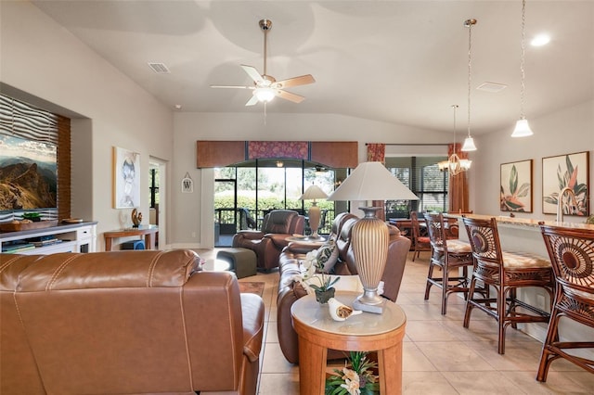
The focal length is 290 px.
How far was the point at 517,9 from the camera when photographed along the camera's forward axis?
2875 millimetres

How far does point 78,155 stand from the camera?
4.04 metres

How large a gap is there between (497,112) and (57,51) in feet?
22.4

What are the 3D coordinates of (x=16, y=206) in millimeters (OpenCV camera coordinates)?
(-3023, 95, 3150)

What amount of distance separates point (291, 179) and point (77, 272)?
6513 millimetres

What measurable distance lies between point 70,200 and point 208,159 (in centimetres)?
330

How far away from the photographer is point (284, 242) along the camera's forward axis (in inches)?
196

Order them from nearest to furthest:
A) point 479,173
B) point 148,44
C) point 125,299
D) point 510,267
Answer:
point 125,299
point 510,267
point 148,44
point 479,173

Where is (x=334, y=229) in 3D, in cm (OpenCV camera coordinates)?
(52, 45, 407)

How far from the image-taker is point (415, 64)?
13.6 ft

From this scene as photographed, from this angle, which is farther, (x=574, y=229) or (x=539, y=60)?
(x=539, y=60)

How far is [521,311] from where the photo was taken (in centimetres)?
284

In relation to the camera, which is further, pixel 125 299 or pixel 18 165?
pixel 18 165

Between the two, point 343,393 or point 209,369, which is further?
point 343,393

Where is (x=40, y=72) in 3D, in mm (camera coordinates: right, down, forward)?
(-2763, -1344, 3150)

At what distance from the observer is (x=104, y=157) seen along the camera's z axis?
432 cm

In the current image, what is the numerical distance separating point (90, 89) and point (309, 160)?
4.50m

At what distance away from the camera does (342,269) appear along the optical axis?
3127mm

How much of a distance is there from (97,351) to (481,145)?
814 cm

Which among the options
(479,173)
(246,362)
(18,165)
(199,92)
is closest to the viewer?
(246,362)

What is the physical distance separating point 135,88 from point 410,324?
564cm

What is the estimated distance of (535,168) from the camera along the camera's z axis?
548 cm

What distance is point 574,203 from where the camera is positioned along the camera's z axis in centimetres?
466
